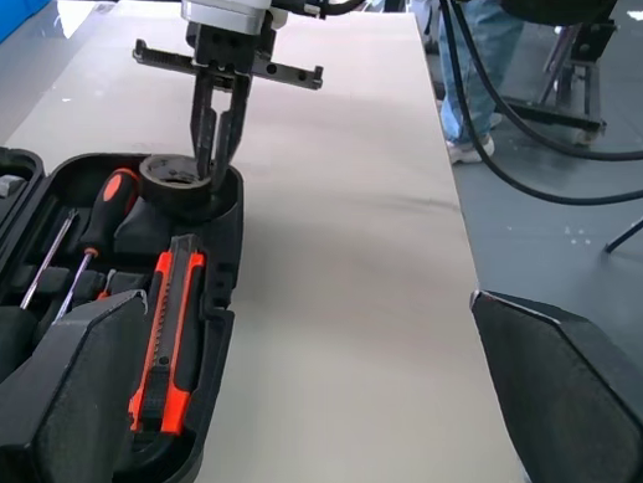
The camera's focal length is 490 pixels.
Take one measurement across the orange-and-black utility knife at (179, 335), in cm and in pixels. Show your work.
Real size ≈ 2.7 cm
Opposite edges: (151, 331), (200, 339)
Size in the image = sqrt((200 - 151)^2 + (339 - 331)^2) = 50 px
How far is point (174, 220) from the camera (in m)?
0.33
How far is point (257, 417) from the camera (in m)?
0.26
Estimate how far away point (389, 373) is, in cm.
27.7
